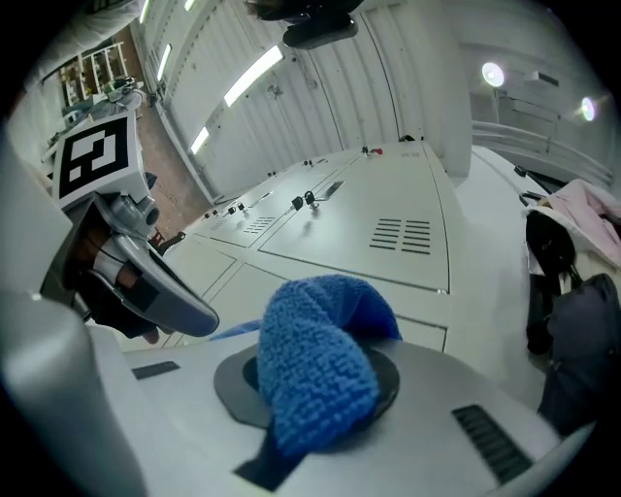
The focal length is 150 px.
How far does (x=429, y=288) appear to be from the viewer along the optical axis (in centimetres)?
10.3

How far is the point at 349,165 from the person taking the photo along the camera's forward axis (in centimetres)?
48.0

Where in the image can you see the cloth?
(315,365)

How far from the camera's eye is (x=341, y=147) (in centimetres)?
185.9

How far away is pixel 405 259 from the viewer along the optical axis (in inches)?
5.26

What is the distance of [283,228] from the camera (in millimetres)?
271

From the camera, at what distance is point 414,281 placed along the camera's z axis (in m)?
0.112

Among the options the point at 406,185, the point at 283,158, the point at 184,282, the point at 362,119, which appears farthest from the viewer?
the point at 283,158

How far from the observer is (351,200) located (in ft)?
0.873

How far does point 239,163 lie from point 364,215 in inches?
152.21

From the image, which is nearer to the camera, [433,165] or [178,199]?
[433,165]

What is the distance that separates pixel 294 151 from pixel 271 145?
1.756 ft

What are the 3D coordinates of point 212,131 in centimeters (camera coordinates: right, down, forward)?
(-239.9, -282.8, 261.0)

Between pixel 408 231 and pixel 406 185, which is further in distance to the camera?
pixel 406 185

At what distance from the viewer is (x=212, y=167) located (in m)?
3.528

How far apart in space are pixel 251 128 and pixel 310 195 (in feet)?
10.385

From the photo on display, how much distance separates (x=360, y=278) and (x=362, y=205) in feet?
0.495

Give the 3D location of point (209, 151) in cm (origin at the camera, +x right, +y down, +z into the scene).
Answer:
(-283.9, -265.3, 315.1)
